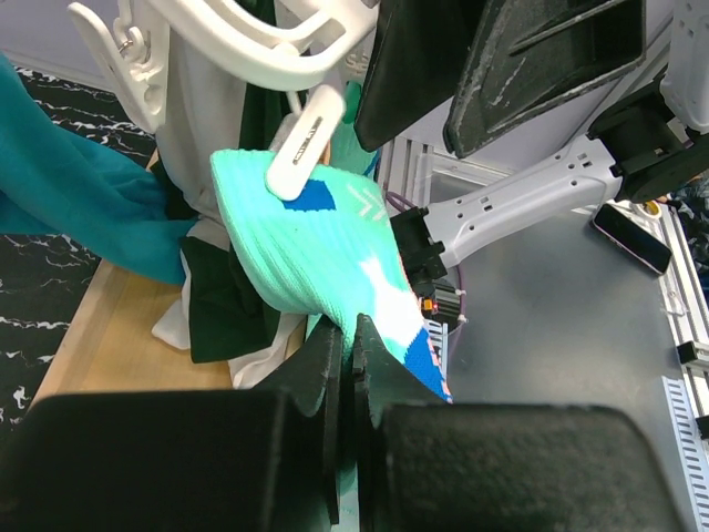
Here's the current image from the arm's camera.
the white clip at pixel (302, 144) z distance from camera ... 0.156 m
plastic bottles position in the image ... no plastic bottles in view
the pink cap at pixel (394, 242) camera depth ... not visible
